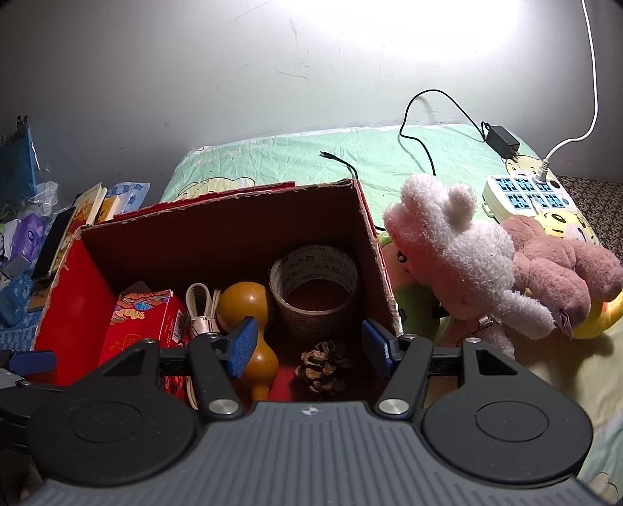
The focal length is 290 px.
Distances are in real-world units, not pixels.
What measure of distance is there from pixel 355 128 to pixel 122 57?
527mm

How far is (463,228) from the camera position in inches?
7.66

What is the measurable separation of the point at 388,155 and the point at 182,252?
0.384m

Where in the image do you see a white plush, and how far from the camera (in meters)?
(455, 249), 0.193 meters

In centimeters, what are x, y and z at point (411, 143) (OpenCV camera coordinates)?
(19.3, -21.0, 51.2)

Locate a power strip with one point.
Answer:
[525, 194]

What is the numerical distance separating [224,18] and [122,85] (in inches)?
10.35

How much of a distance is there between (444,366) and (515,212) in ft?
1.163

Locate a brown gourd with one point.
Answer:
[245,311]

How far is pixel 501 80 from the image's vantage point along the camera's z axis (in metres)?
0.466

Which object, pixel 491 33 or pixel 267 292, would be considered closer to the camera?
pixel 267 292

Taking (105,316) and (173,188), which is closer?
(105,316)

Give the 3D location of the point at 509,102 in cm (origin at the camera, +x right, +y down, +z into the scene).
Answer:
(47.2, -35.5, 50.5)

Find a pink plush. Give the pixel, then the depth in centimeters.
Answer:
[561,268], 17.4 centimeters

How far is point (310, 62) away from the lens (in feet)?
1.533

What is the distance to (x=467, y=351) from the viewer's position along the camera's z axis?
0.077 meters

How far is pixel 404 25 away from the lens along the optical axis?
0.405 m

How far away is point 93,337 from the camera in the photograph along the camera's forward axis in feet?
0.790

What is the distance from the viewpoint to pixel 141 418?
0.046m

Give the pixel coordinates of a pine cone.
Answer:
[322,366]

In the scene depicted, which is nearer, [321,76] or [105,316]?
[105,316]

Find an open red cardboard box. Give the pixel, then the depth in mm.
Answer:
(70, 295), 215 mm

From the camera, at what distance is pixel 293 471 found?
0.127 feet
